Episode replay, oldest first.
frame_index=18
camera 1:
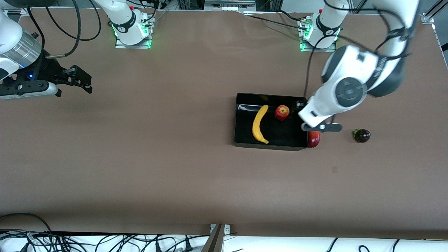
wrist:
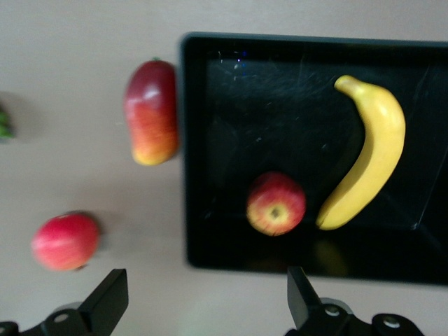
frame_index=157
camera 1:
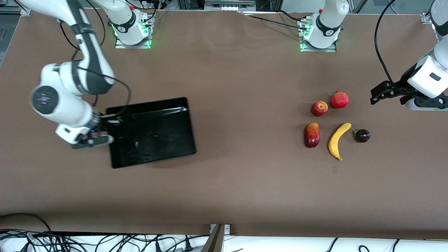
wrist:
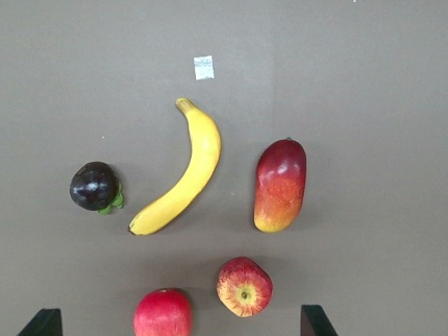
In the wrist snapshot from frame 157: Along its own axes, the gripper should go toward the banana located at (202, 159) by 0.1 centimeters right and 3.6 centimeters up.
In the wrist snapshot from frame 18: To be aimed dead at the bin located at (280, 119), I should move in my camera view up.
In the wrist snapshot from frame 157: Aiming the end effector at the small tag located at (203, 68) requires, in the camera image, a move up.
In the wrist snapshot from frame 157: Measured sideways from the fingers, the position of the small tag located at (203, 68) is 0.2 centimeters right.
